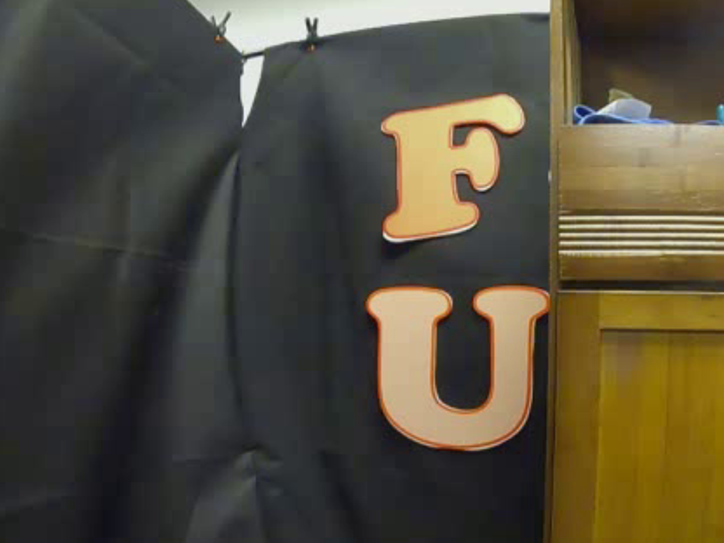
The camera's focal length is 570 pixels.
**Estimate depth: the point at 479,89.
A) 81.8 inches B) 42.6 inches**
B

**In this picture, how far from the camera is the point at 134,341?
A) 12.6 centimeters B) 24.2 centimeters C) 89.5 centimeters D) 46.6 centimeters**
C

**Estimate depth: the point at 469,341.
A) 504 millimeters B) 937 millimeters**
B

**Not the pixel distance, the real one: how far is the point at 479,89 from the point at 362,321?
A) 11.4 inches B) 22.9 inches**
B

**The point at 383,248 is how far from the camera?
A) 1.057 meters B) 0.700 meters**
A

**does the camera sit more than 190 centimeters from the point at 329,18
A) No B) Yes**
A

